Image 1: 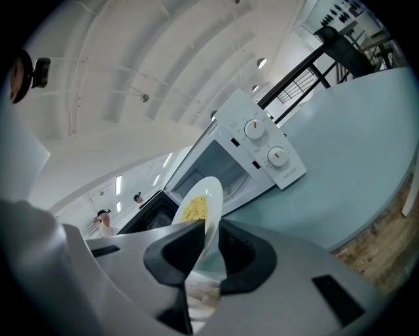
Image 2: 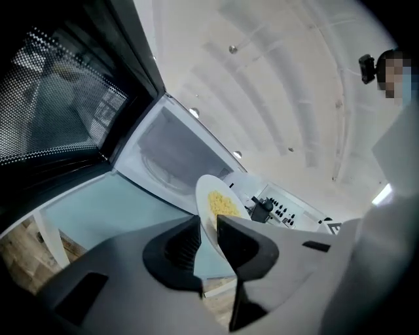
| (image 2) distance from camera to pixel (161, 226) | 77 millimetres |
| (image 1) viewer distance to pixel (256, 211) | 262 millimetres |
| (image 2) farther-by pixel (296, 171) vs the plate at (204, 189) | 3598 millimetres |
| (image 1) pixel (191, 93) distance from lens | 3447 millimetres |
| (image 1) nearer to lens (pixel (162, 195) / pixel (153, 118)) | Pixel (162, 195) |
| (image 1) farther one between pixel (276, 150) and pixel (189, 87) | Pixel (189, 87) |
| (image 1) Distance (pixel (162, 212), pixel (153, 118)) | 3995 millimetres |
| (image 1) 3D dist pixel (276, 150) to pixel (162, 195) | 402 millimetres |
